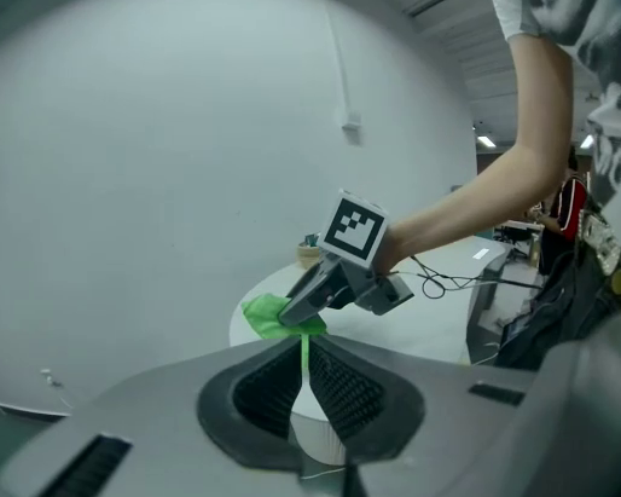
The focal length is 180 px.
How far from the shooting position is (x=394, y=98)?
2.697 ft

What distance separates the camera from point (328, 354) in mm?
85

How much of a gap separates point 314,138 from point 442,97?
1430 millimetres

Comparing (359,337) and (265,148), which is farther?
(265,148)

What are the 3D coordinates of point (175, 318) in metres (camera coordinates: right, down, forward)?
(-0.507, 0.272, 0.569)

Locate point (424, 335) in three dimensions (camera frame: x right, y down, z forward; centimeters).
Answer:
(21.4, 16.4, 29.5)

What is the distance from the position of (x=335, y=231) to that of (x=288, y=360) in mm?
147

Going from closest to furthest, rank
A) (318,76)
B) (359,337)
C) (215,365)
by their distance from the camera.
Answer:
(215,365), (359,337), (318,76)

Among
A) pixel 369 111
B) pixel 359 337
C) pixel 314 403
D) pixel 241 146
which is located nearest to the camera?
pixel 314 403

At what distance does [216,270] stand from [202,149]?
42.6 centimetres

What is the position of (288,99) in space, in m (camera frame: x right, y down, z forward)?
(-0.082, -0.580, 0.583)

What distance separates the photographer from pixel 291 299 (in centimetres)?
25.5

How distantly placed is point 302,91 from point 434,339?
2.966 feet

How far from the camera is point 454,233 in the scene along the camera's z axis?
203mm

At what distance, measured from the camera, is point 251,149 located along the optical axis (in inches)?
22.61

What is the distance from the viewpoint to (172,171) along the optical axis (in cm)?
47.1

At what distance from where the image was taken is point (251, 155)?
57.9cm

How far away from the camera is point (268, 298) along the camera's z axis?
25.8cm

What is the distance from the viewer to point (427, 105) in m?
0.972

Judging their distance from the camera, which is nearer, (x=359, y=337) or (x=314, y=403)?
(x=314, y=403)

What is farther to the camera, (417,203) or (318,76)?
(417,203)

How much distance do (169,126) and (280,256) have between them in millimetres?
623

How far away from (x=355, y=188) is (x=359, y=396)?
0.852 meters
